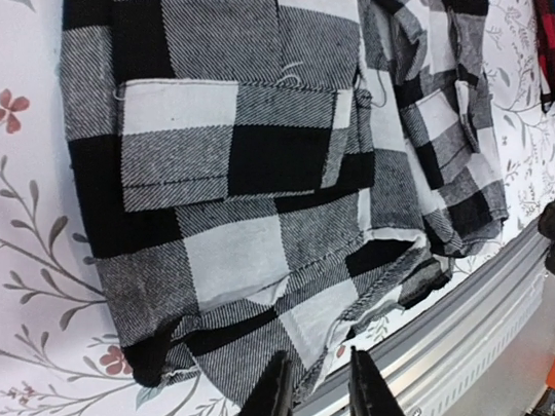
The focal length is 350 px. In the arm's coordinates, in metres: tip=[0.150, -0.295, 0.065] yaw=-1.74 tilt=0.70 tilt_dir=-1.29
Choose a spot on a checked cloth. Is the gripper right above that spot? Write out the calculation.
Checked cloth: at (279, 154)
Spot straight below the gripper: (247, 301)
Offset right in the picture ≈ 0.016 m
Offset up in the picture ≈ 0.057 m
Picture right, in the arm's axes = (cos(yaw), sin(yaw)) = (cos(-1.74), sin(-1.74)) = (-0.168, -0.986)
Picture up, in the arm's axes = (-sin(yaw), cos(yaw)) = (0.986, -0.168)
Move = offset right × picture right + offset up × picture up = 0.016 × (-0.168, -0.986) + 0.057 × (0.986, -0.168) = (0.054, -0.025) m
Goal = tip + move = (0.150, -0.295) + (0.054, -0.025) = (0.204, -0.320) m
Distance to move = √(0.054² + (-0.025)²) = 0.060 m
Lined up (within 0.02 m)? 0.060 ≥ 0.02, so no
